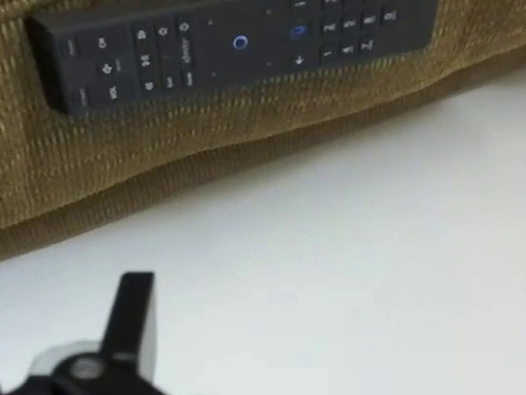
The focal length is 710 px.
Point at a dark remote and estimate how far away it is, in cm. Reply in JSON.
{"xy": [125, 54], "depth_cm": 30.1}
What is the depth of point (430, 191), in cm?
47.9
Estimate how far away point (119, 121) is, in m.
0.34
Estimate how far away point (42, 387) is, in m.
0.12
